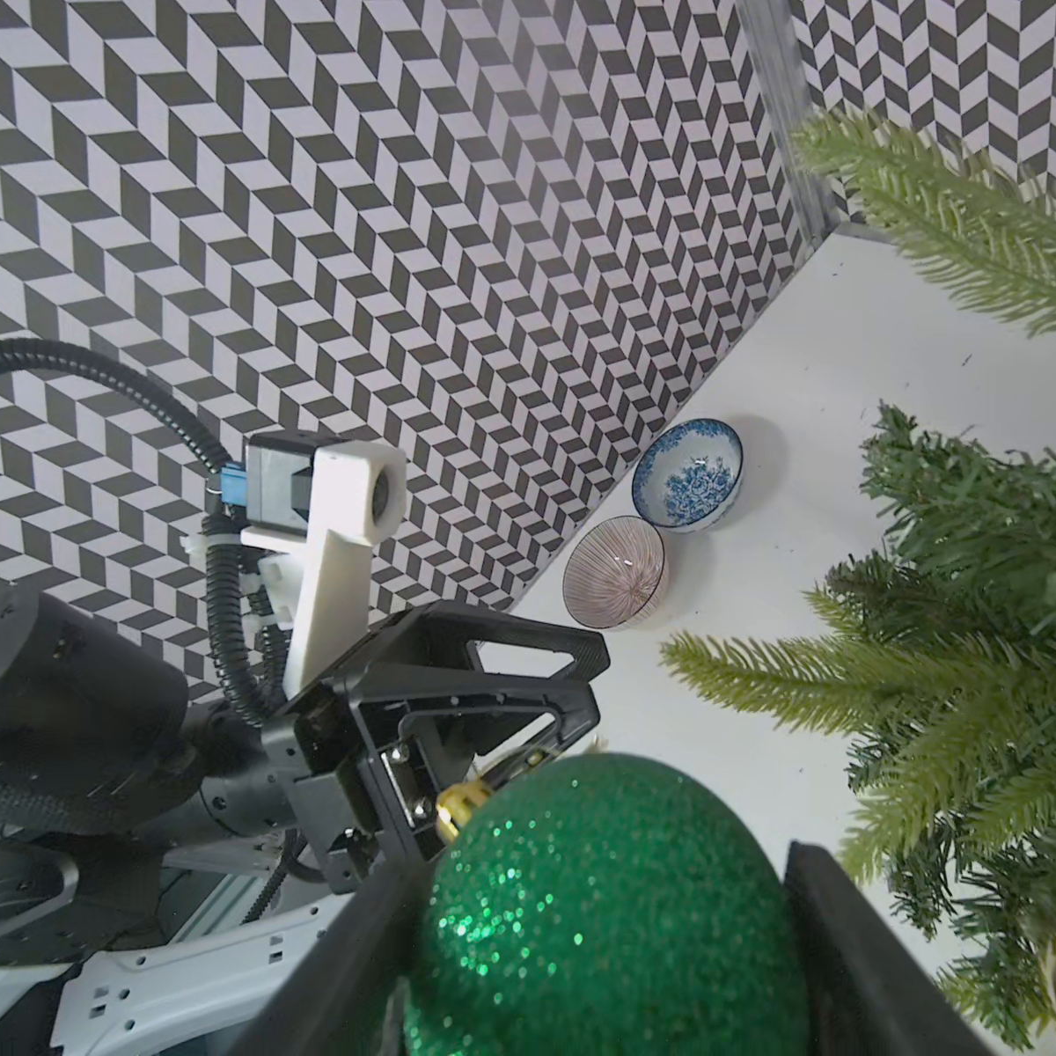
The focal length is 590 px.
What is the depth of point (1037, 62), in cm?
45.6
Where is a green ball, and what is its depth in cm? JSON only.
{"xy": [604, 914], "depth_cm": 6.8}
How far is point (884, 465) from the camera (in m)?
0.177
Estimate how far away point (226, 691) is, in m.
0.201
